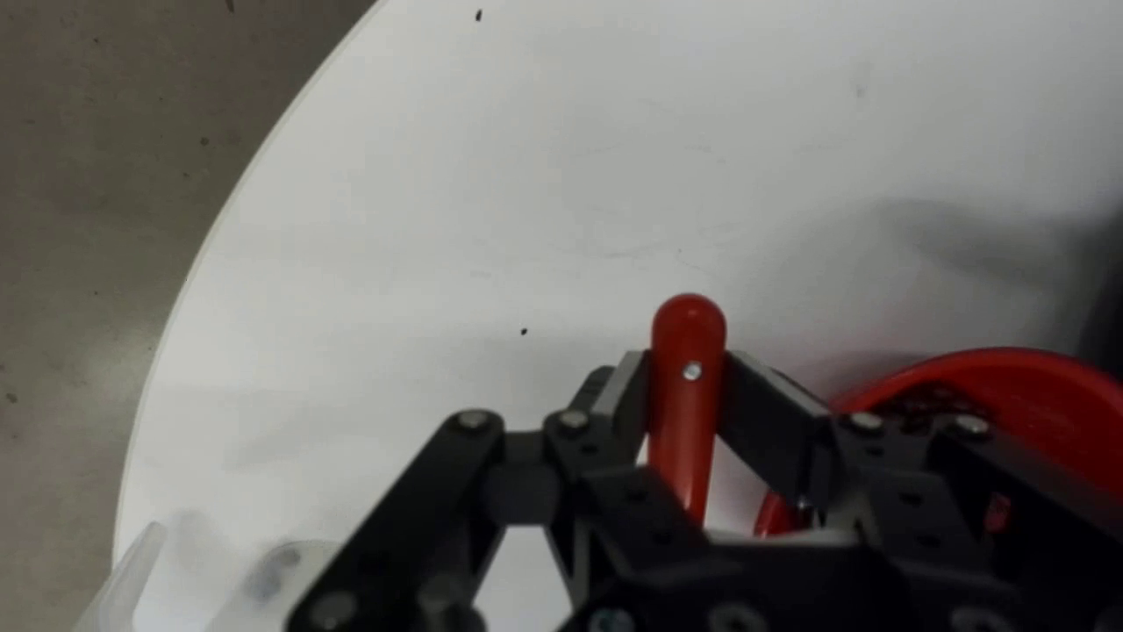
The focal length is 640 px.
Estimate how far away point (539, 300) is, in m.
0.27
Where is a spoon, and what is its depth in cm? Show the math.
Position in the image: (689, 440)
Endpoints: (651, 408), (719, 411)
Apparent span = sqrt((719 - 651)^2 + (411 - 408)^2) = 68 px
Real span: about 1.7 cm
Depth = focal length * real span / apparent span = 640 * 1.7 / 68 = 16.0 cm
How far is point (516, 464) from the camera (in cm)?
11.8
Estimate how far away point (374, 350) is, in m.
0.27
